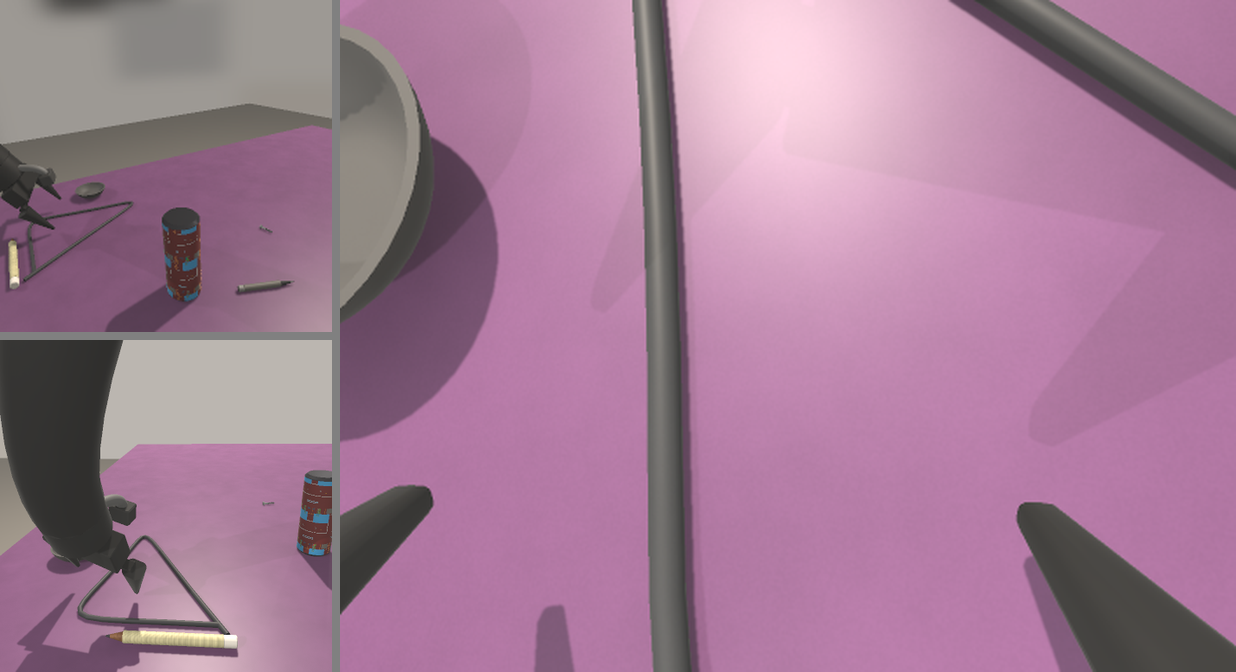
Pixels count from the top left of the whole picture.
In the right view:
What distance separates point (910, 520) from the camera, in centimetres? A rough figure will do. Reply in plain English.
Looking through the camera, point (910, 520) is about 10 centimetres away.
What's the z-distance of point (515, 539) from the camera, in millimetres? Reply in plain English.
Point (515, 539) appears at a camera distance of 118 millimetres.
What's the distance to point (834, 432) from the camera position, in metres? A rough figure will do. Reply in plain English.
Seen from the camera, point (834, 432) lies at a depth of 0.11 metres.
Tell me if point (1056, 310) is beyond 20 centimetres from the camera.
No.
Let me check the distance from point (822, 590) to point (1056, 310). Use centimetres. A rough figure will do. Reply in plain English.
The actual distance between point (822, 590) and point (1056, 310) is close to 7 centimetres.
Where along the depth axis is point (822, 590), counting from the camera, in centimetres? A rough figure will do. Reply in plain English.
Measured from the camera, point (822, 590) is 10 centimetres away.
